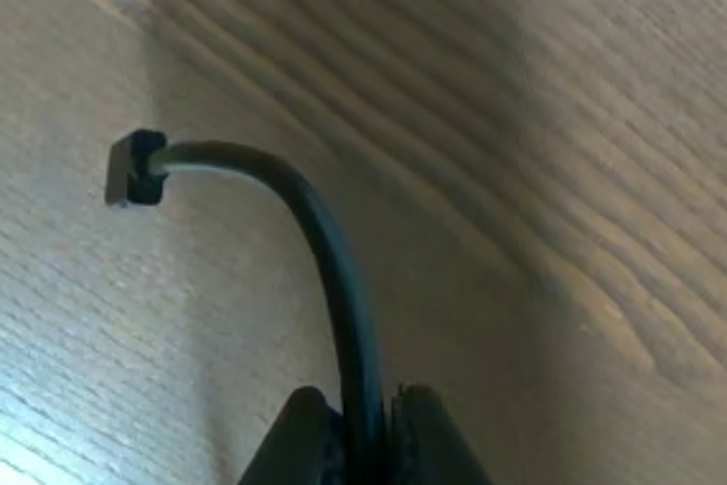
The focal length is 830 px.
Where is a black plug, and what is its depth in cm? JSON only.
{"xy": [133, 181], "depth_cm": 24.6}
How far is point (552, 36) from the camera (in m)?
0.292
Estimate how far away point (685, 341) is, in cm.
29.7
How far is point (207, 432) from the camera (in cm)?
24.7
